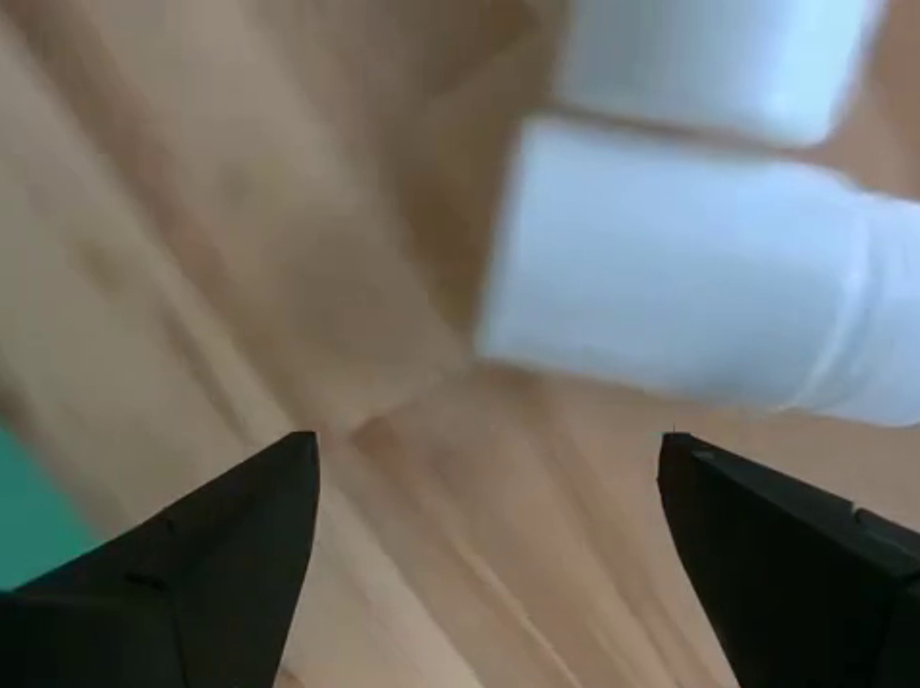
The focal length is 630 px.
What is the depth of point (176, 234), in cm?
13.4
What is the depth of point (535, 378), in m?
0.135
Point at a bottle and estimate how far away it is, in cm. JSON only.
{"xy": [708, 276], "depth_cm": 8.6}
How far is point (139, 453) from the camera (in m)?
0.153
